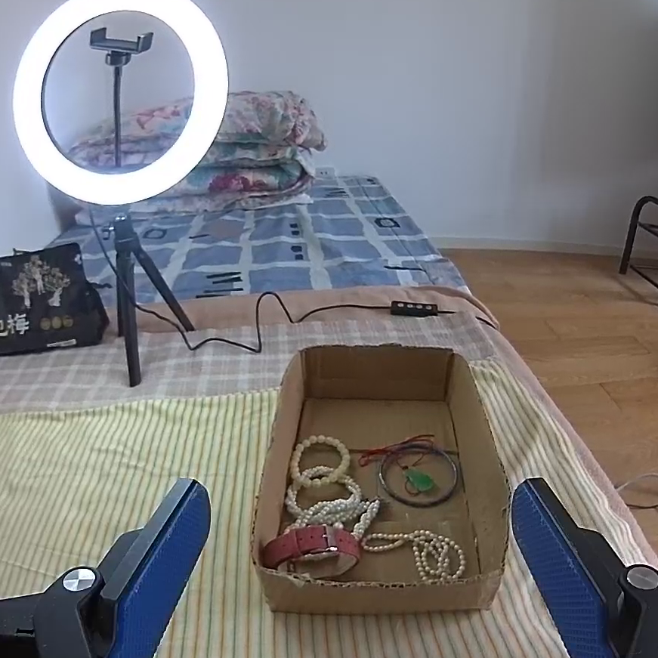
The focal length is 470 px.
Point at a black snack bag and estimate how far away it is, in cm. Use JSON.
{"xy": [22, 304], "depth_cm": 53.0}
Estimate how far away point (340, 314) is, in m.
0.67
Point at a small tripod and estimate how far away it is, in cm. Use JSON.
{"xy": [128, 285], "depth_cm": 50.7}
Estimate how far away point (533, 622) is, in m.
0.29
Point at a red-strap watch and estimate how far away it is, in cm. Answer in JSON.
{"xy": [310, 545], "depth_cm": 27.9}
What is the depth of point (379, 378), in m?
0.48
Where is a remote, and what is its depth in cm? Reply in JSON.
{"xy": [415, 308], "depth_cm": 67.4}
